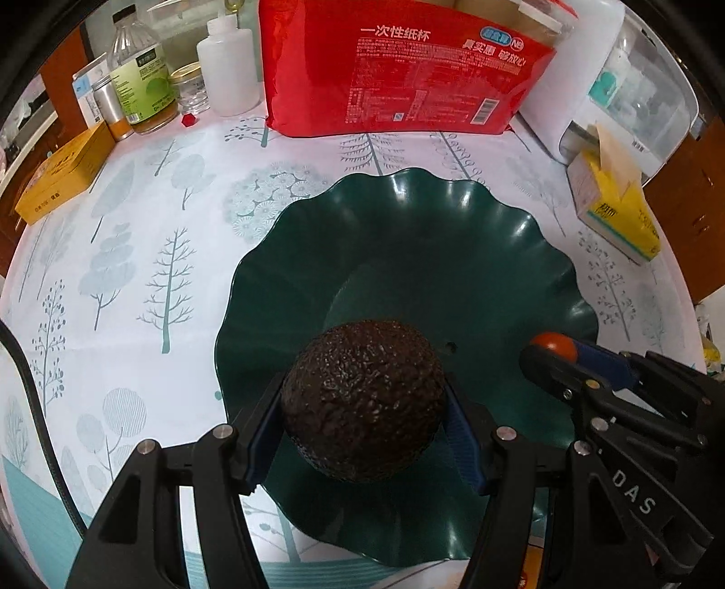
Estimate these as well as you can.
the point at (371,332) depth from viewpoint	4 in
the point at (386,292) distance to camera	6 in
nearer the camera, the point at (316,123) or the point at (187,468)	the point at (187,468)
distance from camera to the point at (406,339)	4 in
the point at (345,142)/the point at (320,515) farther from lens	the point at (345,142)
